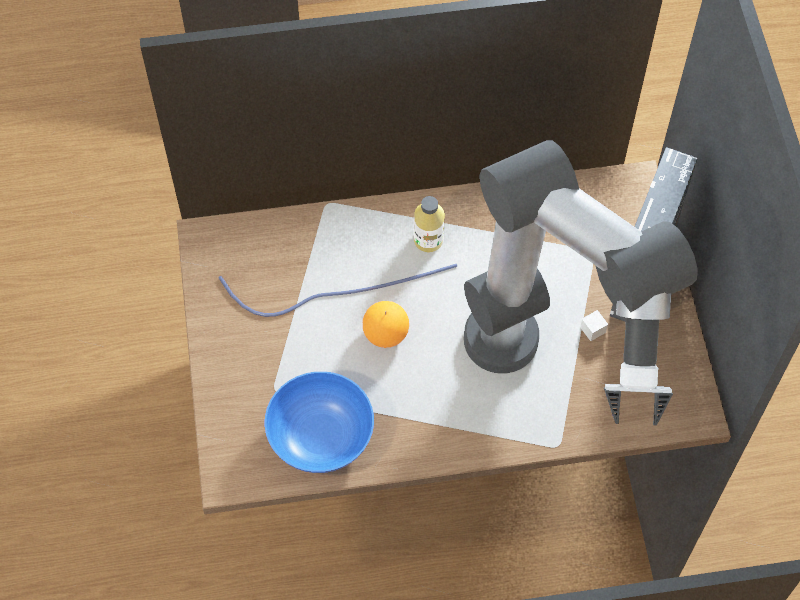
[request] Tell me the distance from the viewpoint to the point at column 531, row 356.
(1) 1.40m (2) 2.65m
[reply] (2)
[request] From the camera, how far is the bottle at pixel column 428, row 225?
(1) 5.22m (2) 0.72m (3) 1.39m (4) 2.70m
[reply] (4)
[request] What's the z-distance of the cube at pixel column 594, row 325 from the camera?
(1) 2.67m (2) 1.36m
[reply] (1)
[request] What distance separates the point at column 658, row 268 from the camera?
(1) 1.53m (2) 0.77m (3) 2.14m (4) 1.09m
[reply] (3)
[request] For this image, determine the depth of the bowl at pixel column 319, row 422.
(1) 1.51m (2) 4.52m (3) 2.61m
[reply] (3)
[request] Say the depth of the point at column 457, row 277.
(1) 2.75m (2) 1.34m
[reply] (1)
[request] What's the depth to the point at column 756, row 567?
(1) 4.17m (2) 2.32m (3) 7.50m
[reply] (2)
